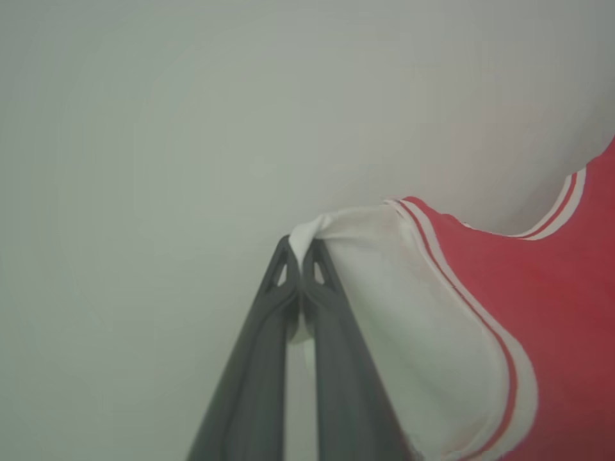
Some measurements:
(1) If you stretched a string from the spot at pixel 91,424 straight to the pale backdrop @ 100,128, how long would it be, in inches? Just the number.
Solution: 10.6
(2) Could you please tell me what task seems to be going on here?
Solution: Gripping and handling a piece of fabric.
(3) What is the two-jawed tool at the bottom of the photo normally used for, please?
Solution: Gripping and holding things.
(4) Is the gap between the camera and the spot at pixel 91,424 smaller than 30 inches?
Solution: yes
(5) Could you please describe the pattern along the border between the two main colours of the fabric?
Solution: Thin red and white stripes run along the border.
(6) Can you tell me which is farther away, the pale backdrop @ 100,128 or the spot at pixel 218,291?
Solution: spot at pixel 218,291
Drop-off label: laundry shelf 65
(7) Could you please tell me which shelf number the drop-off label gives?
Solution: The label gives laundry shelf 65.
